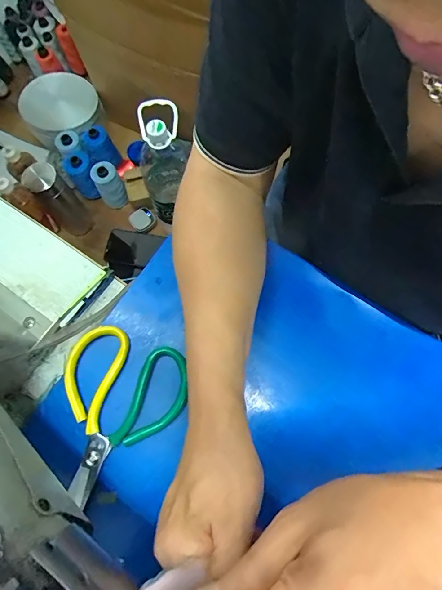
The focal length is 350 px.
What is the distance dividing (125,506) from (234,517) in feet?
0.535

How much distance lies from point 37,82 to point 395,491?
3.483ft

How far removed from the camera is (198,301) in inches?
11.28

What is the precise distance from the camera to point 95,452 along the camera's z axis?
32.7cm

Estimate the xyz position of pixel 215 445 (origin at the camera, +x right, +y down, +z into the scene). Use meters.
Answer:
(-0.004, 0.097, 0.223)

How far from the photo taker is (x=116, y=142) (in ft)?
2.817

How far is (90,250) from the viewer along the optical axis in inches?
33.06

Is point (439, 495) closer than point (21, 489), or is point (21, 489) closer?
point (439, 495)

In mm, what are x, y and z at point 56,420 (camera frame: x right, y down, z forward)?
(-166, 127, 349)

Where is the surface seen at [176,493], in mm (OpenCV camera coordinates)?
(-29, 128, 223)

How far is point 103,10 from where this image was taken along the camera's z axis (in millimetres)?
764

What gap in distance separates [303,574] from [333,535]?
1.9 centimetres

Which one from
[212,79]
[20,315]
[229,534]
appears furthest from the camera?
[20,315]

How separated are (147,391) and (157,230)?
0.597m

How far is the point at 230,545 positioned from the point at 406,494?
0.103m

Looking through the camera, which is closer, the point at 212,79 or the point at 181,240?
the point at 212,79

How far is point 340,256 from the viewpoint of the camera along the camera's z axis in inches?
13.38

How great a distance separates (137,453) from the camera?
1.096 ft

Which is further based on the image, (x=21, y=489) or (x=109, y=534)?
(x=109, y=534)

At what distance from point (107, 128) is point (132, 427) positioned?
0.752m

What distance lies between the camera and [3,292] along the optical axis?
0.407 meters

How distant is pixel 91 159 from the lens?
2.619 ft

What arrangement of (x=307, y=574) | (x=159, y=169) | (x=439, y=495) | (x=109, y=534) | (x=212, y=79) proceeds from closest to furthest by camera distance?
(x=307, y=574) → (x=439, y=495) → (x=212, y=79) → (x=109, y=534) → (x=159, y=169)
